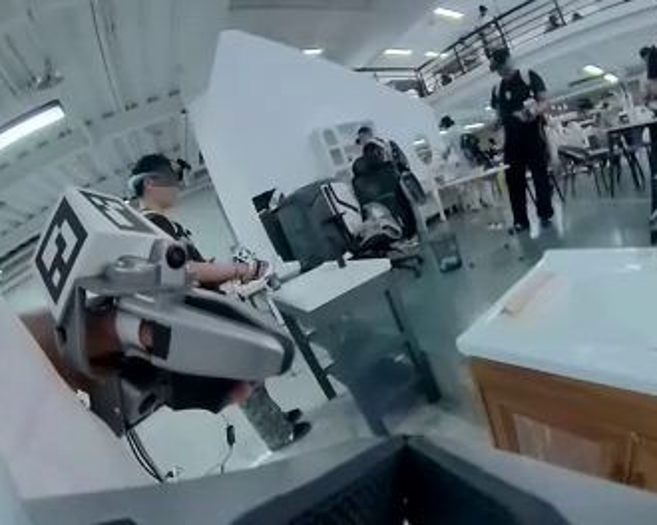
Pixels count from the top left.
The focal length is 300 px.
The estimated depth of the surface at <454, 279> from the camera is 203.8 centimeters.
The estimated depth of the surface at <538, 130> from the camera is 202.4 centimeters.
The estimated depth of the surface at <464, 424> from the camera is 109.0 centimeters.
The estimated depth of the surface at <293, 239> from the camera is 298.7 centimeters.
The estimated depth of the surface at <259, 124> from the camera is 334.3 centimeters.
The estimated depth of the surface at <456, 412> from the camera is 117.3 centimeters.
